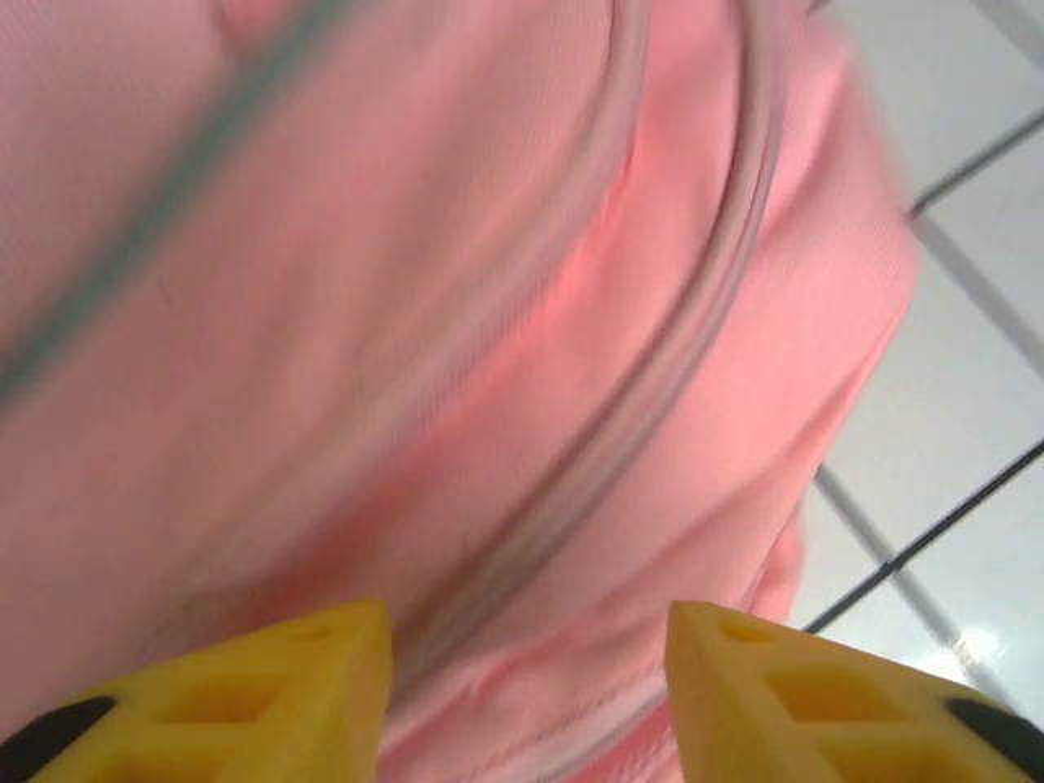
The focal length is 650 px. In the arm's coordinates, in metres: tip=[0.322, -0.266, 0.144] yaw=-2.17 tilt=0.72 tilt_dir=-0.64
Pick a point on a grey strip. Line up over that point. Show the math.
Grey strip: pixel (937, 240)
Where the gripper would land: (526, 625)
Gap right in the picture ~ 0.169 m
Gap up in the picture ~ 0.134 m
Picture right, in the arm's axes = (cos(yaw), sin(yaw)) = (cos(-2.17), sin(-2.17)) = (-0.564, -0.826)
Picture up, in the arm's axes = (-sin(yaw), cos(yaw)) = (0.826, -0.564)
Move = gap right * picture right + gap up * picture up = 0.169 * (-0.564, -0.826) + 0.134 * (0.826, -0.564) = (0.015, -0.215) m
Target = tip + move = (0.322, -0.266) + (0.015, -0.215) = (0.337, -0.481) m
Length of the move = sqrt(0.015**2 + (-0.215)**2) = 0.216 m
Lined up before moving (within 0.02 m)? 0.216 >= 0.02, so no
